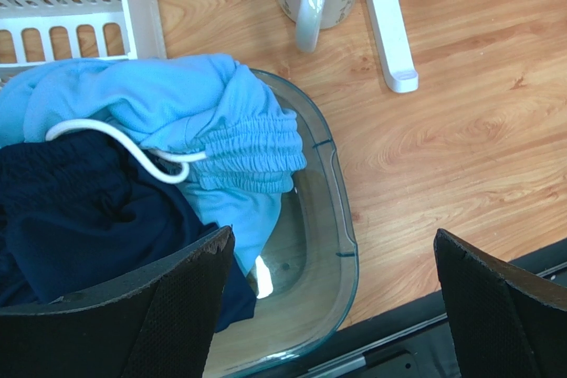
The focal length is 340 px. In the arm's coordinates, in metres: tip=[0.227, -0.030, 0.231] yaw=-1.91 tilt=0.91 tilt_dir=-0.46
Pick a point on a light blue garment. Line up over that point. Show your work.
Light blue garment: pixel (189, 104)
Spot straight below the gripper: (303, 214)
Offset right in the picture ≈ -0.093 m
Offset up in the picture ≈ 0.086 m
Picture right, in the arm's axes = (cos(yaw), sin(yaw)) = (cos(-1.91), sin(-1.91)) = (-0.333, -0.943)
Picture up, in the arm's axes = (-sin(yaw), cos(yaw)) = (0.943, -0.333)
Move = offset right · picture right + offset up · picture up = -0.093 · (-0.333, -0.943) + 0.086 · (0.943, -0.333) = (0.112, 0.059) m
New position = tip + move = (0.227, -0.030) + (0.112, 0.059) = (0.339, 0.029) m
Length of the move = √(0.112² + 0.059²) = 0.127 m
Lined up to begin with (within 0.02 m)? 0.127 ≥ 0.02, so no
